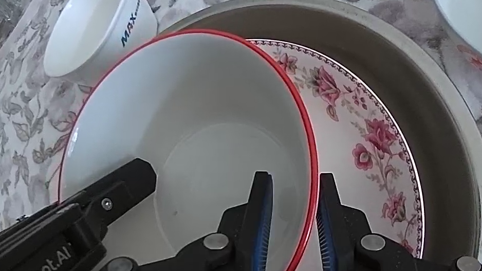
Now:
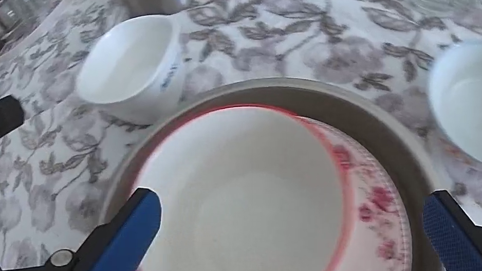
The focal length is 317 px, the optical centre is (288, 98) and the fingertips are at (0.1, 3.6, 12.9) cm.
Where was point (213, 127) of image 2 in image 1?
[147, 69]
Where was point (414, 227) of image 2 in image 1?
[428, 173]
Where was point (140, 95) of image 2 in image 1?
[97, 55]
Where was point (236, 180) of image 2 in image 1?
[191, 132]
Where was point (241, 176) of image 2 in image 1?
[196, 127]
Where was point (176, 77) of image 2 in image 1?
[137, 27]
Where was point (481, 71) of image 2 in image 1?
out of view
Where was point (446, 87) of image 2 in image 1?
out of view
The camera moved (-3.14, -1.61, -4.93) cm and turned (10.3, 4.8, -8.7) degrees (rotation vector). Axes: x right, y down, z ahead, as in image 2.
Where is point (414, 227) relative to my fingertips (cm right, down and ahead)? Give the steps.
Match in image 1: (428, 173)
Lens distortion: too large to triangulate
Estimated depth ≈ 15.8 cm
Right of the camera ≈ 7.1 cm
Down from the camera ≈ 7.3 cm
Offset = (right, down, depth) − fingertips = (7.1, 7.3, 15.8) − (0.1, 3.6, 12.9) = (7.0, 3.7, 2.9) cm
Would closing now pinch that exact spot? no
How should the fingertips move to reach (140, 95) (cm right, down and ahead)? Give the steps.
Match in image 1: (97, 55)
Lens distortion: too large to triangulate
Estimated depth ≈ 24.6 cm
Right of the camera ≈ -12.5 cm
Down from the camera ≈ -0.3 cm
Offset = (right, down, depth) − fingertips = (-12.5, -0.3, 24.6) − (0.1, 3.6, 12.9) = (-12.6, -3.9, 11.7) cm
Would closing now pinch that exact spot? no
